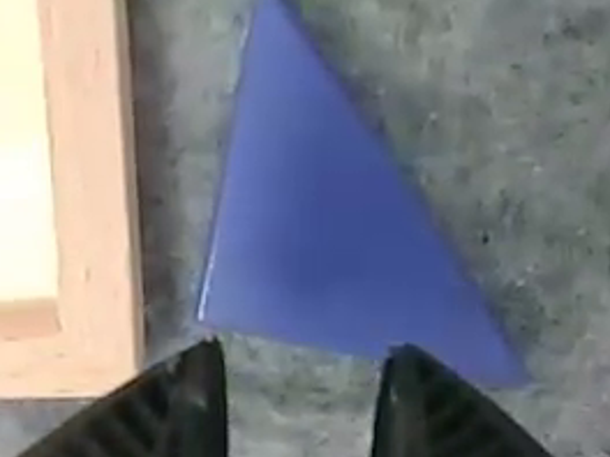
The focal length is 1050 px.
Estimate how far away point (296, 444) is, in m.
0.157
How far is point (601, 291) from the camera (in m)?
0.150
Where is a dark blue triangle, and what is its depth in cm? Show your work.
Position in the image: (329, 252)
Opposite edges: (198, 313), (403, 175)
Size in pixels = sqrt((403 - 198)^2 + (313 - 175)^2) = 247 px
True size ≈ 3.4 cm
Depth = focal length * true size / size in pixels = 1050 * 3.4 / 247 = 14.5 cm
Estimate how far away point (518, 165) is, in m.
0.145
